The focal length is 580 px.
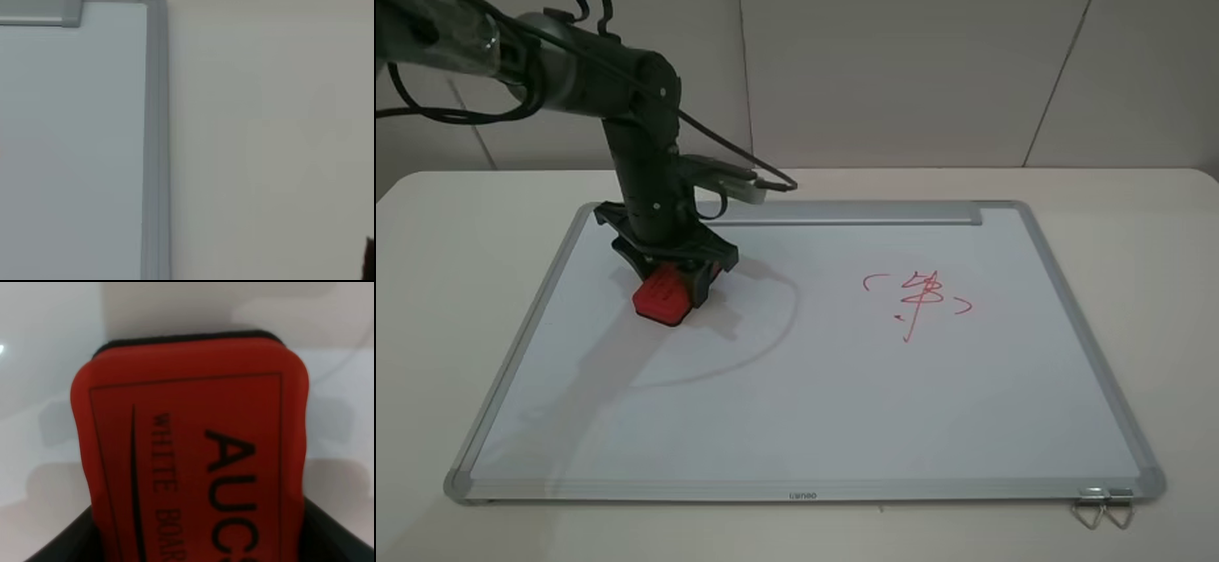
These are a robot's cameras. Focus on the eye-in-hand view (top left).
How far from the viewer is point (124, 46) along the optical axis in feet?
1.686

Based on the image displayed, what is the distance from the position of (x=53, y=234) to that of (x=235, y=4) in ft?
1.009

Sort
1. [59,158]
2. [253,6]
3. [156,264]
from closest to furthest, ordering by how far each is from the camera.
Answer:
[156,264] → [59,158] → [253,6]

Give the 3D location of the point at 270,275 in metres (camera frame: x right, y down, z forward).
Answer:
(0.053, 0.087, 0.397)

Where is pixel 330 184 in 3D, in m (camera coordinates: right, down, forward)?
(0.104, 0.032, 0.447)

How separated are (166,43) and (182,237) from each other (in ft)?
0.639

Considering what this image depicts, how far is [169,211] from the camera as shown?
40.9 centimetres

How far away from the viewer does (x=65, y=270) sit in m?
0.374

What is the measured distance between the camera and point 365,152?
46.8cm

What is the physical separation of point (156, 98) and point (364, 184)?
0.549 ft

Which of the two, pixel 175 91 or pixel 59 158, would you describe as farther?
pixel 175 91

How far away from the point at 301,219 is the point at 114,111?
0.529 ft

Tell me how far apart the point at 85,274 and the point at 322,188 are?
0.184 meters

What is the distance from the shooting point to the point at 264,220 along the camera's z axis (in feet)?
1.384

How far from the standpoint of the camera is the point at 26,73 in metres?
0.483

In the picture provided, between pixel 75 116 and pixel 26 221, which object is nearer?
pixel 26 221

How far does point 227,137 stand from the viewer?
46.6 centimetres

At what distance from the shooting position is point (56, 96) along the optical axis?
468 mm

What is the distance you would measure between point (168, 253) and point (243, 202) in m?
0.074

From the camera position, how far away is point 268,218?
0.423 m

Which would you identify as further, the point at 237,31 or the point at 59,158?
the point at 237,31

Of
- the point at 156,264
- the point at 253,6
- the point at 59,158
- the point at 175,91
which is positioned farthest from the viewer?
the point at 253,6

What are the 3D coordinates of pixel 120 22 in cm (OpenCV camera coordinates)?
(-6.2, -11.1, 53.5)
